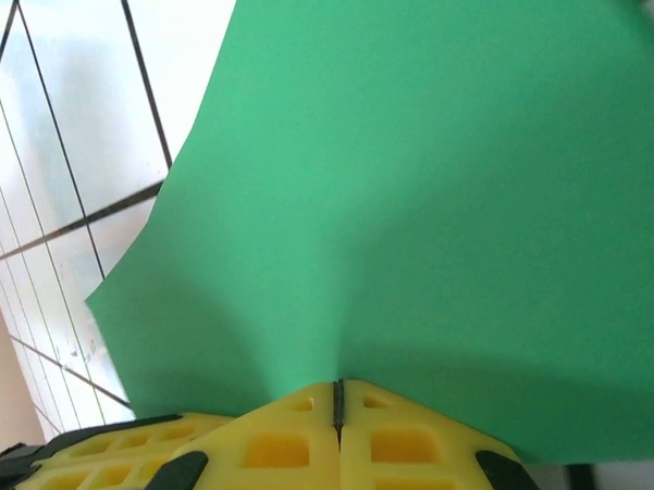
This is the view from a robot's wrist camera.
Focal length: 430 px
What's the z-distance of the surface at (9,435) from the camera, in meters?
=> 0.598
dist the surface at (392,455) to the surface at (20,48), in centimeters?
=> 24.3
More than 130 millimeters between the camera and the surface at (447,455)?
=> No.
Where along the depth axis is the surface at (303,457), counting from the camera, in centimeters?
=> 7.1
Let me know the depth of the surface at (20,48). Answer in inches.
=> 8.0
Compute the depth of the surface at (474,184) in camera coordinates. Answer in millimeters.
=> 61
